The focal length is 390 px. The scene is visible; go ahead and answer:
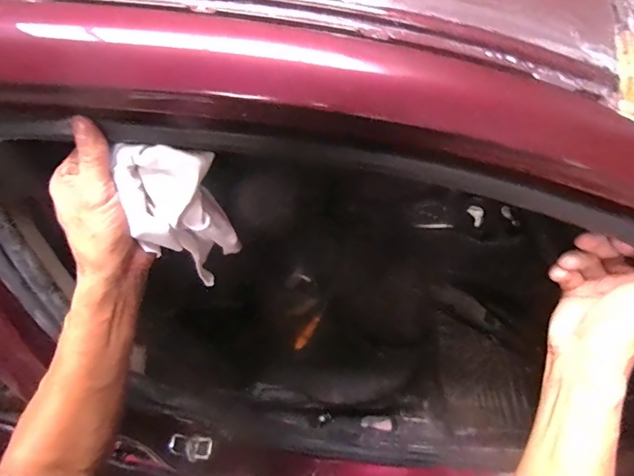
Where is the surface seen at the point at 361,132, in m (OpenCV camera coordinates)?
(0.033, -0.078, 0.289)

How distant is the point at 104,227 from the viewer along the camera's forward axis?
310 millimetres

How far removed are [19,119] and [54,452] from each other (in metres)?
0.29

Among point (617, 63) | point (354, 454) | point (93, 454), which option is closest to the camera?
point (617, 63)

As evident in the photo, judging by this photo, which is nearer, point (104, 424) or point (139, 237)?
point (139, 237)

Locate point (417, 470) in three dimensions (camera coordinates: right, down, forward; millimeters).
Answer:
(261, 601, 1013)

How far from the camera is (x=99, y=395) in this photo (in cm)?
36.9

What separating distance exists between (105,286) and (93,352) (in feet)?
0.24

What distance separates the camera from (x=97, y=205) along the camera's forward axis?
308 mm

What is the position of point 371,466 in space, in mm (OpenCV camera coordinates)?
(141, 596, 1022)

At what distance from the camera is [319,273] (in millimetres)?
1128

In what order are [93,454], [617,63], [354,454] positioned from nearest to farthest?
[617,63] → [93,454] → [354,454]

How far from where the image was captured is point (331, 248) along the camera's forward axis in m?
1.15

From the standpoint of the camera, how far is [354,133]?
0.29 m

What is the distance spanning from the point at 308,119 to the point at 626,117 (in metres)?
0.22

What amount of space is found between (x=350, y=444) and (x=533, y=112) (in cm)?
99.2

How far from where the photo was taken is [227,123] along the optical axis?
292 mm

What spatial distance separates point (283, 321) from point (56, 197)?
0.84 metres

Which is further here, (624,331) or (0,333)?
(0,333)

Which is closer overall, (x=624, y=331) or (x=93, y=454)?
(x=624, y=331)

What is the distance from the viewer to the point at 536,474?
12.68 inches

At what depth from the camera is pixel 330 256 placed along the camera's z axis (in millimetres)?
1141

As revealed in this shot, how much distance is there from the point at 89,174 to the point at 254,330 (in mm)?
845
